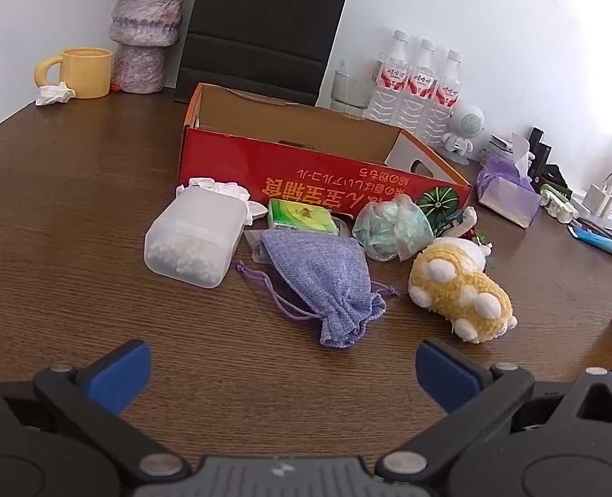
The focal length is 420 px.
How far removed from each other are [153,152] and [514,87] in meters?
0.82

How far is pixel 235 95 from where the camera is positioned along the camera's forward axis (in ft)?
1.89

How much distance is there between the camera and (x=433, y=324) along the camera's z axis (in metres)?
0.36

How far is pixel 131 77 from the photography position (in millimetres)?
664

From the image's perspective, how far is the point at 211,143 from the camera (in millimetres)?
385

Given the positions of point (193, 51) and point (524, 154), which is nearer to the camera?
point (524, 154)

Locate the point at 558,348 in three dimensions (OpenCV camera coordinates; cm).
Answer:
(27.4, 10.9, 38.1)

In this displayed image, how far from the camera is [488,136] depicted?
0.92 metres

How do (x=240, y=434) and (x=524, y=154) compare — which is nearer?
(x=240, y=434)

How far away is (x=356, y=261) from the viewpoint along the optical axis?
13.90 inches

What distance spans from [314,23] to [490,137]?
0.53 metres

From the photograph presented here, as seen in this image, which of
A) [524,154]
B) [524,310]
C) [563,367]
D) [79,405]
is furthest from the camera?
[524,154]

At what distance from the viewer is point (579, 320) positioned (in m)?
0.45

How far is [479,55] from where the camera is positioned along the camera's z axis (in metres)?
0.81

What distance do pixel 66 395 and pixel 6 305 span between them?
0.23 meters

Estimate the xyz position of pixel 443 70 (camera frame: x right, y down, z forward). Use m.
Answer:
(0.295, -0.374, 0.791)

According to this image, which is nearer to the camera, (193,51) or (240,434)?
(240,434)

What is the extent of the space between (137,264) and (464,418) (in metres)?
0.29

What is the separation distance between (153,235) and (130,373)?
19.9cm

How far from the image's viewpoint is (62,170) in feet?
1.32

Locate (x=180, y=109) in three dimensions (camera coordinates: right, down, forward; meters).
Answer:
(-0.213, -0.239, 0.662)

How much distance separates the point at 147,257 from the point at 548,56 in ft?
3.28

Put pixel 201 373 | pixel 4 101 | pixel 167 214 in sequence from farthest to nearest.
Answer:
pixel 4 101, pixel 167 214, pixel 201 373
